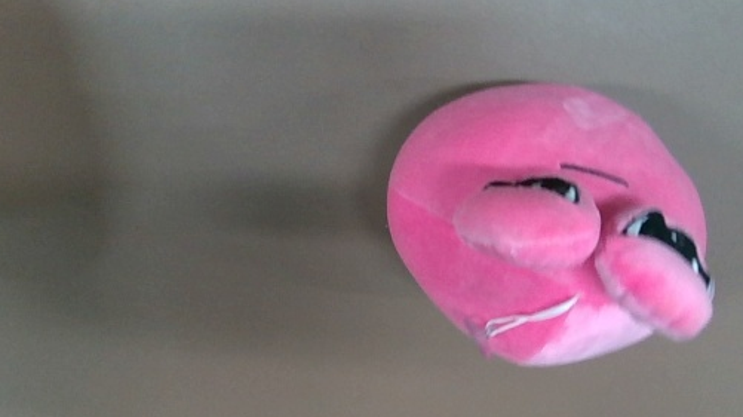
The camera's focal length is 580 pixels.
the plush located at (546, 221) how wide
Looks like 168 millimetres.

